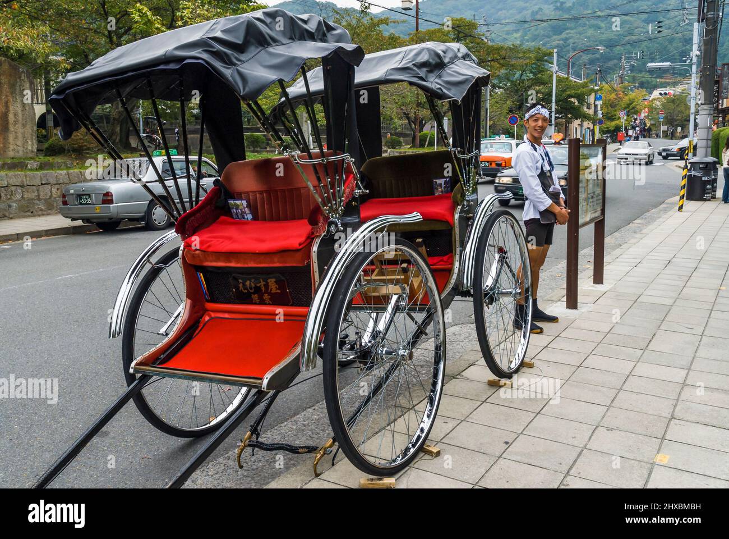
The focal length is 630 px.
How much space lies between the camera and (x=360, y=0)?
26781 millimetres

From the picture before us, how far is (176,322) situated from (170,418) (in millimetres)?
635

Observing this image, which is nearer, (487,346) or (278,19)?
(278,19)

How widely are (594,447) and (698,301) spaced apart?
13.4ft

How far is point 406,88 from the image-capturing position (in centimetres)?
1994

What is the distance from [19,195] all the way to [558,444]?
1530cm

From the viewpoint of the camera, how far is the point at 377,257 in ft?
11.9

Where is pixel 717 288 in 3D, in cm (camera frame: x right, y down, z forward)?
(410, 22, 735)

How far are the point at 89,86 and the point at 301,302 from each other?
159 cm

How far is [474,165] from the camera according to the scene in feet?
16.4

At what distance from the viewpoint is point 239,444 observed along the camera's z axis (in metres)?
3.79

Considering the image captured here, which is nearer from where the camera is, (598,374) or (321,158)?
(321,158)

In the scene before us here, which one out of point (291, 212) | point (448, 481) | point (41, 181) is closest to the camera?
point (448, 481)

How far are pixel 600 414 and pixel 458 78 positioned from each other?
2441 mm

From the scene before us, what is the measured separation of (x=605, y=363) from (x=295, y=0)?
21.8 meters

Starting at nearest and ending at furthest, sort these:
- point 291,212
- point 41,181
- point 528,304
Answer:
point 291,212
point 528,304
point 41,181

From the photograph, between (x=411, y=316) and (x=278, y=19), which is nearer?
(x=278, y=19)

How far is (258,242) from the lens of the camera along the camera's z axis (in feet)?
11.5

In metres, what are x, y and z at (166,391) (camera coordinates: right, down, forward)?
(-1.40, 0.86, 4.48)

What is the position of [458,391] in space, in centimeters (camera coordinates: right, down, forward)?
(65, 83, 434)

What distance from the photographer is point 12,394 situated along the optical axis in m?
4.51

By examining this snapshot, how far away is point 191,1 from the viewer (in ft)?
57.4

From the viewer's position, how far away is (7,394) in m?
4.52
